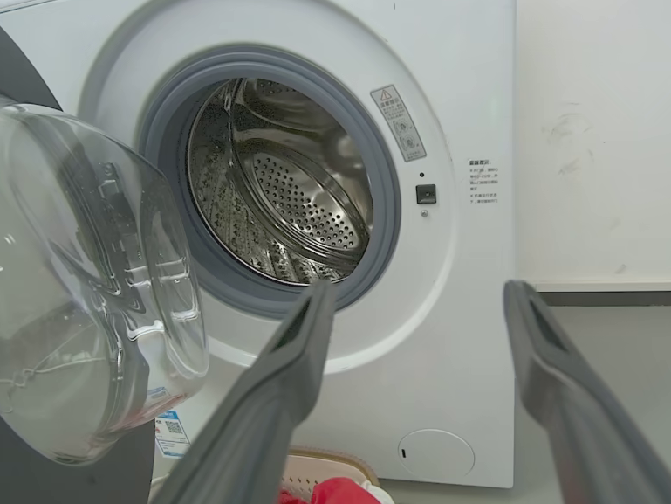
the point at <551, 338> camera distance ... 8.2 cm
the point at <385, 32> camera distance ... 41.1 cm
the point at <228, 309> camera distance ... 63.8 cm
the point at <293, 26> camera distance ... 45.5 cm
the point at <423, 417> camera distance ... 58.6 cm
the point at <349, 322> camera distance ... 57.7 cm
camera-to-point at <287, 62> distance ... 47.0 cm
